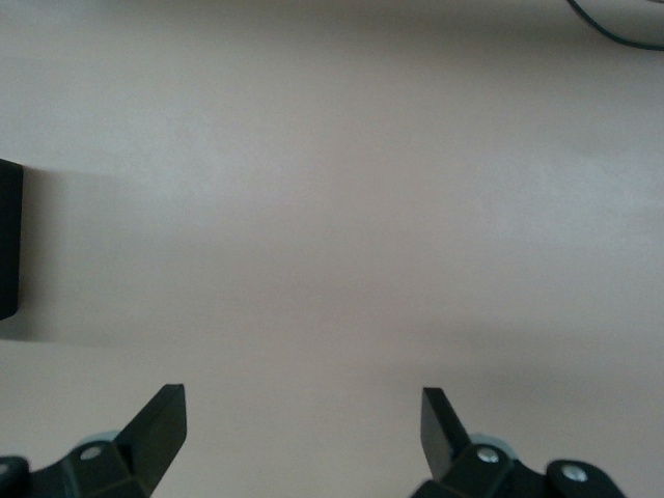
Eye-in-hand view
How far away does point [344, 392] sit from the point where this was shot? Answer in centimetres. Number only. 58.7
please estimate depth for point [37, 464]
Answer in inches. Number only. 23.4
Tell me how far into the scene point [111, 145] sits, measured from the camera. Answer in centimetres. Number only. 57.2
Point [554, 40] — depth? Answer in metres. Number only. 0.558
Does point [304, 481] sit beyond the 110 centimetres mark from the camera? No
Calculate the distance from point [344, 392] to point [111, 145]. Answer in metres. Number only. 0.491
